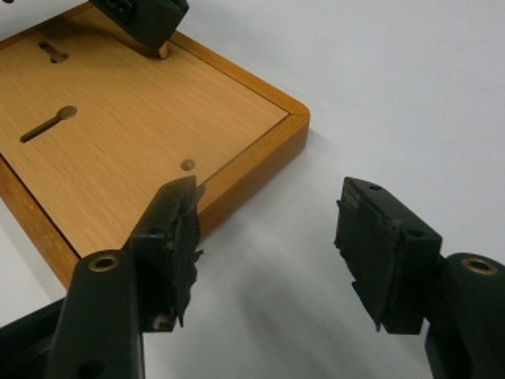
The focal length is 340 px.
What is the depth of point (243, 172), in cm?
13.4
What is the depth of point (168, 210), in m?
0.081
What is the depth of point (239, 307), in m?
0.126
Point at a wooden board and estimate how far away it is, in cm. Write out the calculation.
Location: (180, 116)
Edges: (4, 200), (212, 52)
Apparent span = √((212 - 4)² + (200 - 52)²) = 255 px
Physical span ≈ 11.8 cm
Distance from the camera = focal length × physical span / apparent span = 340 × 11.8 / 255 = 15.7 cm
